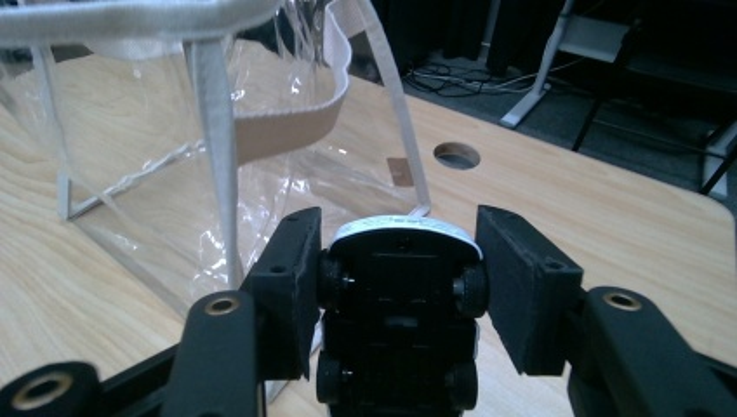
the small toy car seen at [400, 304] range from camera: 93 mm
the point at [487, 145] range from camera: 414 mm
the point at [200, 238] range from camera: 305 mm
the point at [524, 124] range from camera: 1610 mm
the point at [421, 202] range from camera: 331 mm
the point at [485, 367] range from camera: 238 mm
